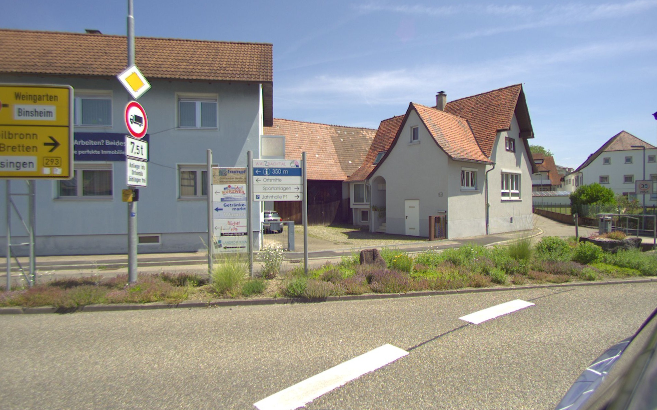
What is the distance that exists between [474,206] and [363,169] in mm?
10944

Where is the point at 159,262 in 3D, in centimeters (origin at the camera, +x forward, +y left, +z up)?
(1112, 539, -195)

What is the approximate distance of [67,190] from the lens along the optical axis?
12.8 m

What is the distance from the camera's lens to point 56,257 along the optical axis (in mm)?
11855

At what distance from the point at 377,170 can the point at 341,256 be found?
10342 mm

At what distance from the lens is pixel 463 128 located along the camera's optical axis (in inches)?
828

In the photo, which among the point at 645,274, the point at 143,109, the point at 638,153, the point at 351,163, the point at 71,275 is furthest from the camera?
the point at 638,153

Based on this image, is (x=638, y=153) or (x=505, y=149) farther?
(x=638, y=153)

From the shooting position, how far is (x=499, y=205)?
67.7ft

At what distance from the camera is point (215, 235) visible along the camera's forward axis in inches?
240

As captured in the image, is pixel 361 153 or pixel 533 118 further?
pixel 361 153

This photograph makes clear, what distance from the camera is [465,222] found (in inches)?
724

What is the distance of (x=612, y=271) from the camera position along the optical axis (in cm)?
673

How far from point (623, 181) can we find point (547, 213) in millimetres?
30037

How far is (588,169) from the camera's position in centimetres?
6331

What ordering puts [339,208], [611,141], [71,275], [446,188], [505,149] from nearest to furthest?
[71,275], [446,188], [505,149], [339,208], [611,141]

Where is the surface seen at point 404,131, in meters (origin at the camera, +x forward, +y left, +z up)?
(20.01, -4.73, 3.98)

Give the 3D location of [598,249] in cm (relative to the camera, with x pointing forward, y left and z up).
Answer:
(735, -594, -101)

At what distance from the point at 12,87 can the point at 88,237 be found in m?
8.48

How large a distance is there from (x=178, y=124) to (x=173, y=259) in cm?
504

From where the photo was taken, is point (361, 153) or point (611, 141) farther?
point (611, 141)

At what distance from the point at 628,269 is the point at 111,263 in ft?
44.4

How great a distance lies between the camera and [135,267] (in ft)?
35.6
